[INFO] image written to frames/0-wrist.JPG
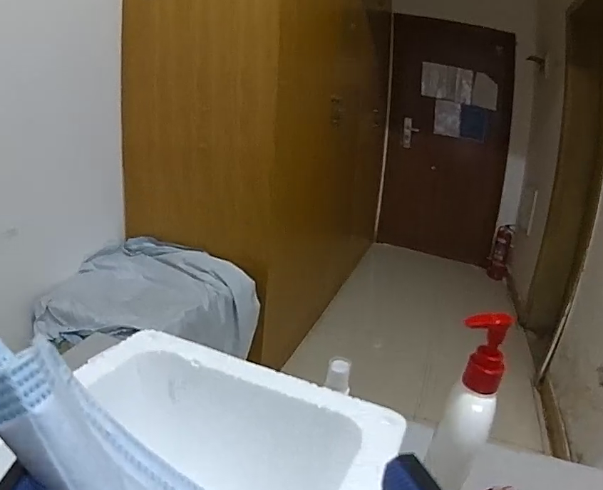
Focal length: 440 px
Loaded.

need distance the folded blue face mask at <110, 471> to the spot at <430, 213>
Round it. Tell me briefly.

roughly 3.8 m

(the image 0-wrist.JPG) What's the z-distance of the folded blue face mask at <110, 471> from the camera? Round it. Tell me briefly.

The depth is 0.1 m.

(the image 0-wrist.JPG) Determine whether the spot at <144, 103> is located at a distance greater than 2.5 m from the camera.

Nope.

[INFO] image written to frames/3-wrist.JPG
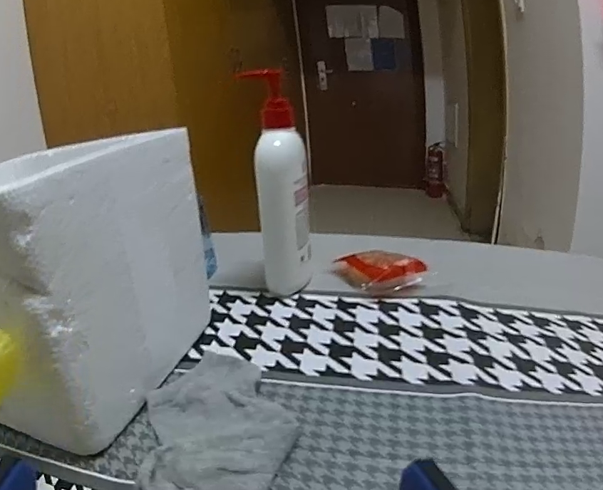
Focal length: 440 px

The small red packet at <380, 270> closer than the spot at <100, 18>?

Yep.

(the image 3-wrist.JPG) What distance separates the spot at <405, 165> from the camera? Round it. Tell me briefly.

The depth is 3.8 m.

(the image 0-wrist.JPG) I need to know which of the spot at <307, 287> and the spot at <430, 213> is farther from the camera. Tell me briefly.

The spot at <430, 213> is more distant.

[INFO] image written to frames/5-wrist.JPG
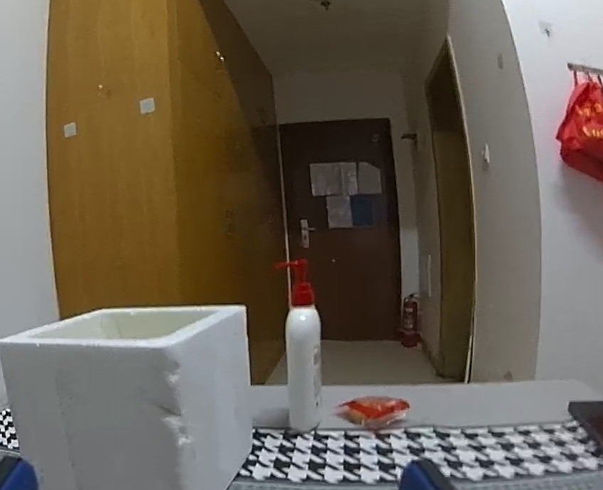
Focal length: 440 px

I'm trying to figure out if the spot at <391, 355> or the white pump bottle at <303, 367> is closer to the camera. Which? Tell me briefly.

The nearer one is the white pump bottle at <303, 367>.

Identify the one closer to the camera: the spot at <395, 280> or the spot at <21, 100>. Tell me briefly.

Looks like the spot at <21, 100>.

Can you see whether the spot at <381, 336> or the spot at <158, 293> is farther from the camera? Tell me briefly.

It's the spot at <381, 336>.

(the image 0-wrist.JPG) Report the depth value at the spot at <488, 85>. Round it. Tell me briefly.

Close to 3.2 m.

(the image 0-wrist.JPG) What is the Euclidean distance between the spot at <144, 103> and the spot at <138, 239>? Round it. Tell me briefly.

About 0.5 m.

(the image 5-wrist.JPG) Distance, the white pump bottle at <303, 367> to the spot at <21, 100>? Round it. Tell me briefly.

They're about 1.6 m apart.

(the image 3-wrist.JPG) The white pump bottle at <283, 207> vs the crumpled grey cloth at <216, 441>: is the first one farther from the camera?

Yep.

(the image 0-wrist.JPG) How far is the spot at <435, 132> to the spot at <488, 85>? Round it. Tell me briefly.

Roughly 0.7 m.

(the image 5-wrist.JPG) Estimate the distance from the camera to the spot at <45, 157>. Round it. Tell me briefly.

I'd estimate 1.6 m.

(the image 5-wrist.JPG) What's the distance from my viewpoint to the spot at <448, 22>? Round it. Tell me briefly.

Depth: 2.1 m.

